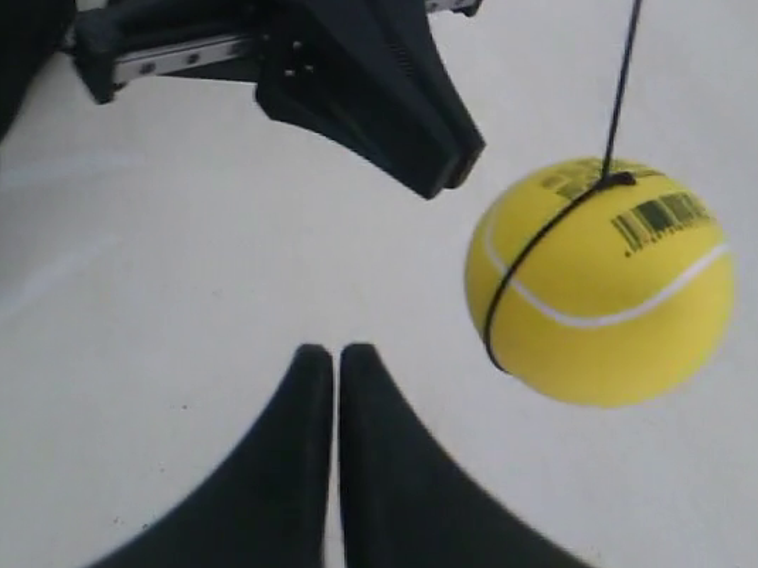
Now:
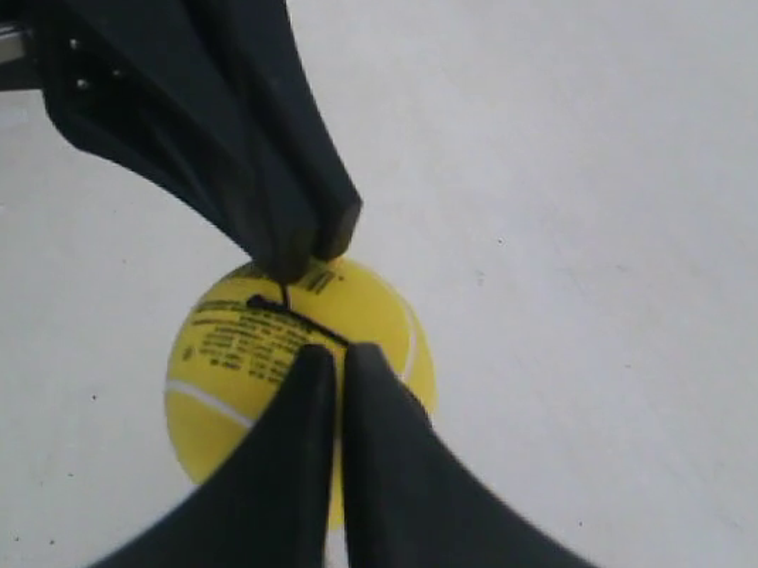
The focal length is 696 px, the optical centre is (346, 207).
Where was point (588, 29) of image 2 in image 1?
[639, 115]
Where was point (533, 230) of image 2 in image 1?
hidden
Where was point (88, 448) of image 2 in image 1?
[180, 444]
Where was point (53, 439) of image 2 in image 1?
[151, 434]
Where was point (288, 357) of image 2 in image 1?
moved
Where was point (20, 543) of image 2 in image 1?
[121, 517]
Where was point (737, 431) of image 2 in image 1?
[747, 487]
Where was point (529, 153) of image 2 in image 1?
hidden
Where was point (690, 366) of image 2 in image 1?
[709, 426]
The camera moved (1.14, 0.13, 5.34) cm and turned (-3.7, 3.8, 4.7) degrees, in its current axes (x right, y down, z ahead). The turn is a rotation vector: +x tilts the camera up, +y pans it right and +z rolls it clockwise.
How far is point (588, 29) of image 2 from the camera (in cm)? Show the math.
Same point in image 1: (639, 115)
Lens distortion: small
With the camera's turn undone = (639, 115) rotated by (3.7, -3.8, -4.7) degrees = (579, 50)
Shift in y = 50 - 29 = 21 px
Pixels from centre = 50 - 207 = -157 px
Depth = (focal length * move down - pixels from centre * move ahead) / shift = (696 * 0.13 - (-157) * 5.34) / 21 = (90.48 - (-838.38)) / 21 = 928.86 / 21 = 44.2 cm
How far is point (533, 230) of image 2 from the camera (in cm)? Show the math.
Same point in image 1: hidden, so can't triangulate
Depth: about 34.6 cm
